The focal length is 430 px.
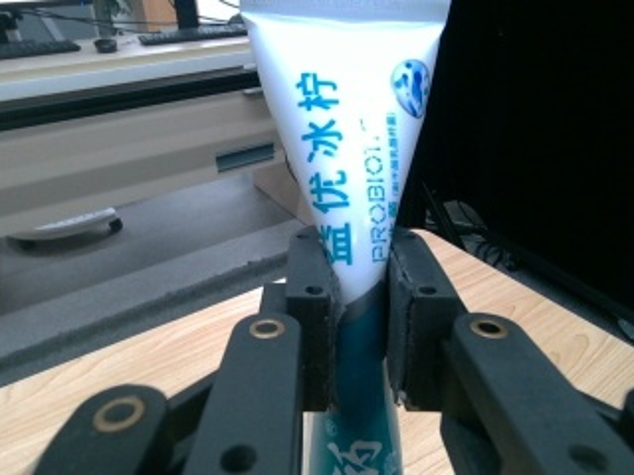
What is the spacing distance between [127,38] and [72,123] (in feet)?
1.481

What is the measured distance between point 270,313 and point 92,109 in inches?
37.97

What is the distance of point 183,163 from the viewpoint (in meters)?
1.392

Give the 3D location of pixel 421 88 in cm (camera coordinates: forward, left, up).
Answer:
(8.6, -2.1, 3.0)

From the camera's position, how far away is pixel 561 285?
1.306 meters

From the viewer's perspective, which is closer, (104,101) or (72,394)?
(72,394)

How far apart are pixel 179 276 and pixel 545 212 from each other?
1.220m

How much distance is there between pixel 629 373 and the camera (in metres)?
0.360

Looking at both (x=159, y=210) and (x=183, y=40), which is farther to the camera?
(x=159, y=210)

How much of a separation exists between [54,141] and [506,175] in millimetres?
1313

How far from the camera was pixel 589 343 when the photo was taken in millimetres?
390

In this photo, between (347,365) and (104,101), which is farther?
(104,101)

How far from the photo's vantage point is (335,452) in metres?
0.093

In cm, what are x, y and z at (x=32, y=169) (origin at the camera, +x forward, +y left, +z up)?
(117.5, 79.2, 19.0)

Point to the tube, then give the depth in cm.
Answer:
(349,149), 8.6 cm

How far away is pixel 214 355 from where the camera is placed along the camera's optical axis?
0.396 metres

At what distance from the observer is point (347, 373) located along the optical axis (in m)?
0.092

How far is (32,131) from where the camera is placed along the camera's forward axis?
113.7 cm
